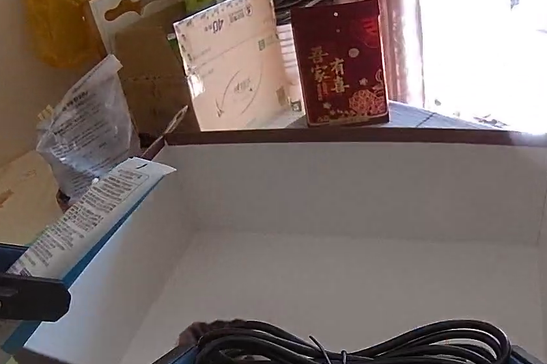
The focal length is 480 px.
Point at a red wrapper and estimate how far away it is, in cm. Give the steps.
Position in the image: (335, 38)
Opposite edges: (299, 67), (382, 60)
Apparent size = √((382 - 299)² + (67 - 60)²) = 83 px
Real size ≈ 9.5 cm
Depth = focal length · real size / apparent size = 480 · 9.5 / 83 = 54.9 cm
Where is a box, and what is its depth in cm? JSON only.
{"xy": [349, 238], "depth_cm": 42.1}
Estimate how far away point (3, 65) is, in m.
1.201
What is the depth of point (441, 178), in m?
0.360
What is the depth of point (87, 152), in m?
1.006
